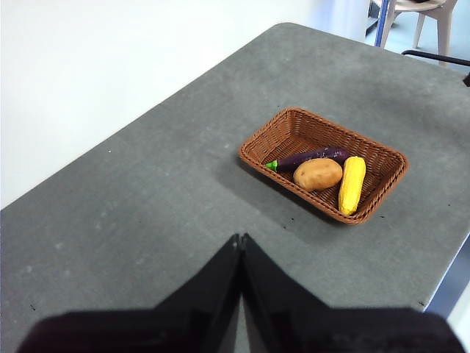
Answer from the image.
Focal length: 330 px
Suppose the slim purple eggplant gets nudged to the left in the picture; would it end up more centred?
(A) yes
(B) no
A
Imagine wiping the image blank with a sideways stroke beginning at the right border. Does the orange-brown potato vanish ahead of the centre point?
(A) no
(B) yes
B
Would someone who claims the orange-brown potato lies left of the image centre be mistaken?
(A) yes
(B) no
A
